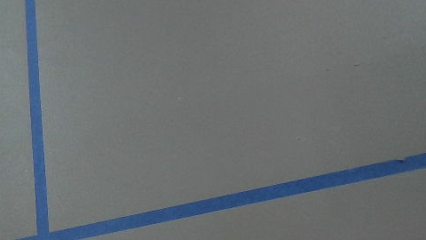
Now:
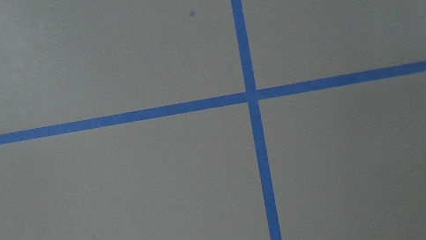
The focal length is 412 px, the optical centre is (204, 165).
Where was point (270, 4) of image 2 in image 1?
[73, 129]
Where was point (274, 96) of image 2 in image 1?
[71, 239]
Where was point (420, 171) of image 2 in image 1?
out of view
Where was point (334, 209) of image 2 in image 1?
out of view
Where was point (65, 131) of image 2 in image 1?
out of view
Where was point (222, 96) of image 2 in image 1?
out of view
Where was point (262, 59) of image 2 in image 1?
[60, 193]
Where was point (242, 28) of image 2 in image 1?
[42, 158]
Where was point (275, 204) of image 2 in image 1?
out of view
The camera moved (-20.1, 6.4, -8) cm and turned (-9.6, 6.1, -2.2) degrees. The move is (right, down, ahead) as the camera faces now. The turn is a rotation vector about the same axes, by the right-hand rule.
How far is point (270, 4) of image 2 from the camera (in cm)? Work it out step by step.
In image 1: (73, 129)
Lens distortion: small
Corrected for the turn = (73, 129) rotated by (9.6, -6.1, 2.2) degrees = (21, 48)
Shift in x = 21 - 270 = -249 px
Pixels from centre = 21 - 204 = -183 px
Depth = (focal length * move right - pixels from centre * move ahead) / shift = (412 * (-20.1) - (-183) * (-8)) / (-249) = (-8281.2 - 1464) / (-249) = -9745.2 / (-249) = 39.1 cm
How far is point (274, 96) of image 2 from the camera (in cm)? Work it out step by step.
In image 1: (71, 239)
Lens distortion: small
Corrected for the turn = (71, 239) rotated by (9.6, -6.1, 2.2) degrees = (22, 165)
Shift in x = 22 - 274 = -252 px
Pixels from centre = 22 - 204 = -182 px
Depth = (focal length * move right - pixels from centre * move ahead) / shift = (412 * (-20.1) - (-182) * (-8)) / (-252) = (-8281.2 - 1456) / (-252) = -9737.2 / (-252) = 38.6 cm
